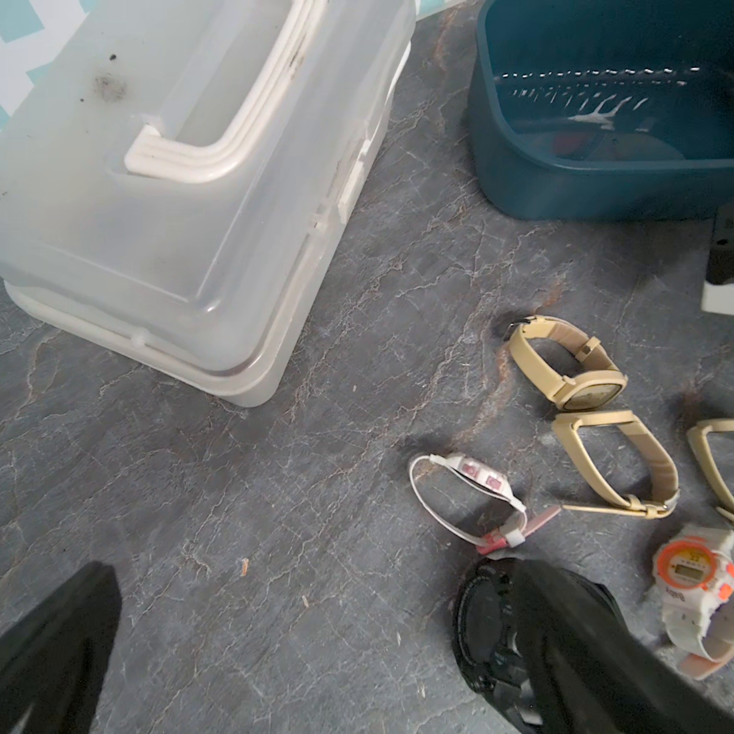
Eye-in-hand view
The lateral and vertical move bringing the gripper in line with the white handle at (157,156) is 6.5 cm to the left and 8.0 cm up.
The forward offset of the slim beige watch at (585,391) from the gripper's fingertips along the gripper's pointing direction is 13.9 cm.
Along the camera's viewing axis, the white handle at (157,156) is 17.8 cm out.
The lateral move that lines the hand up with the slim beige watch at (585,391) is 16.0 cm to the right.
